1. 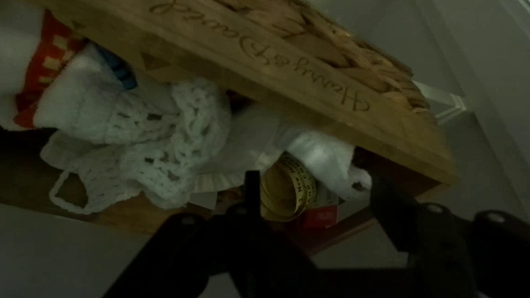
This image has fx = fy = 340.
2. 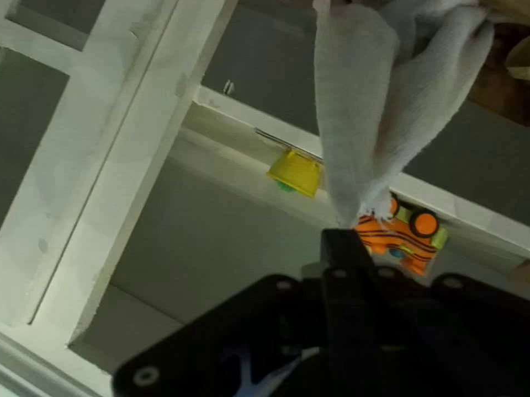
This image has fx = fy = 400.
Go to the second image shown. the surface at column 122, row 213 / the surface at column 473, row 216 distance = 0.333 m
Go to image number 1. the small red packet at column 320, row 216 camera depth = 0.308 m
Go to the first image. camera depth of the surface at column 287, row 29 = 0.191 m
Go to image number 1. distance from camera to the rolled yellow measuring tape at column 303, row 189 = 0.306 m
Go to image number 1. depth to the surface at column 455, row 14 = 0.357 m
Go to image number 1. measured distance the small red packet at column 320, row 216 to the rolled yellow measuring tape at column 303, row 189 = 0.029 m
